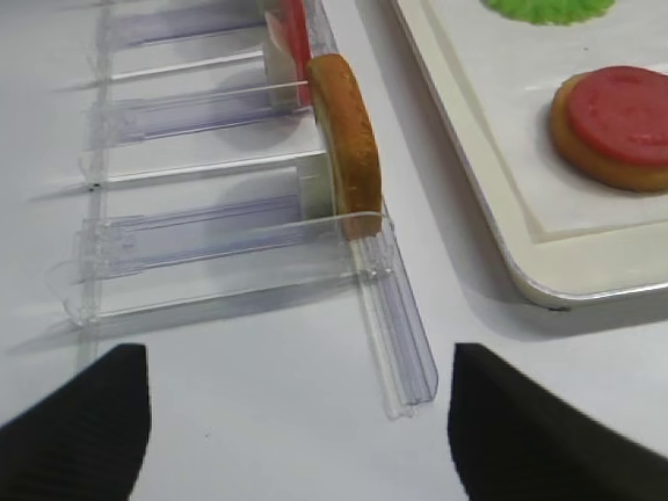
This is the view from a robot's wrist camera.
(1) In this image, is the red tomato slice at [617, 104] less than 15 centimeters from the tips of the fingers?
Solution: No
